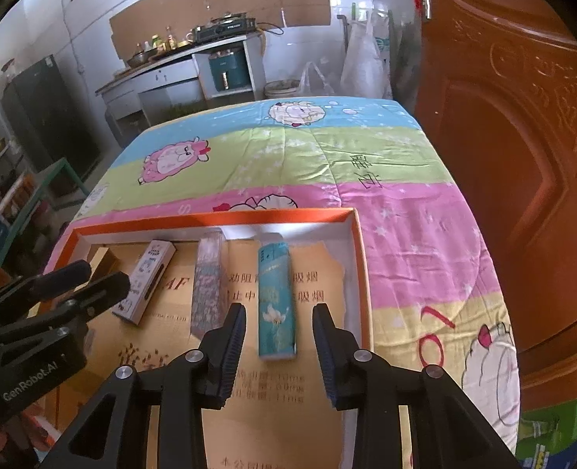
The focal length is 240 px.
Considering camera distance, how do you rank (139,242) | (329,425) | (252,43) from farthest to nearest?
(252,43)
(139,242)
(329,425)

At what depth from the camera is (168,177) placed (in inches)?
11.03

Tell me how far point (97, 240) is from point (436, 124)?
2.829 ft

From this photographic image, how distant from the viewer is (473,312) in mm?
134

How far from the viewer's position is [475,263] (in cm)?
15.9

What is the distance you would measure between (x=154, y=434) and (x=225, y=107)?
1.627 feet

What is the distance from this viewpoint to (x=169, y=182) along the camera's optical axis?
0.888ft

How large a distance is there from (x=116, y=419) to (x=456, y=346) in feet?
0.608

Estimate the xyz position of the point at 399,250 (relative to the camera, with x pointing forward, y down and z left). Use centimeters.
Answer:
(17.5, 1.2, -8.7)

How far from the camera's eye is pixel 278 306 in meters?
0.143

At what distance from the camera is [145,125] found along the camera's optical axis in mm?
1507

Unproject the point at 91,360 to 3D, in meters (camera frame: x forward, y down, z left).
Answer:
(0.130, 0.103, 0.165)

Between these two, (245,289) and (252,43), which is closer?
(245,289)

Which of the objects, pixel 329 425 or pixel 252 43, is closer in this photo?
pixel 329 425

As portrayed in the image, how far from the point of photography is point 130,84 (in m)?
1.153

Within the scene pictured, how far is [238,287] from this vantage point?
167mm

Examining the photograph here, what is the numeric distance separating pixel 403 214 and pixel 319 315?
139mm

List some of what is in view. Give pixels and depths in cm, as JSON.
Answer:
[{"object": "teal box", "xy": [276, 293], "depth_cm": 14.9}, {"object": "patterned box", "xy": [207, 285], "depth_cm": 14.8}]
